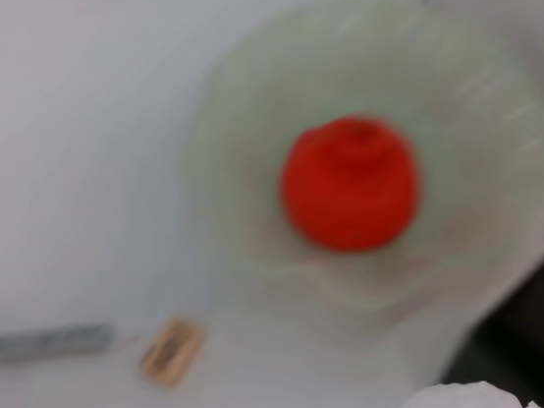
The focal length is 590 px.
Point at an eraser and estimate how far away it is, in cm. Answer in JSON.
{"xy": [173, 352], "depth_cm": 32.7}
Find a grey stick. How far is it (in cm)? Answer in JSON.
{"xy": [54, 342], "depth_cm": 33.7}
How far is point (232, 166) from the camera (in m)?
0.37
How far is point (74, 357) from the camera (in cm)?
33.7
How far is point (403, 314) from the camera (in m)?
0.35
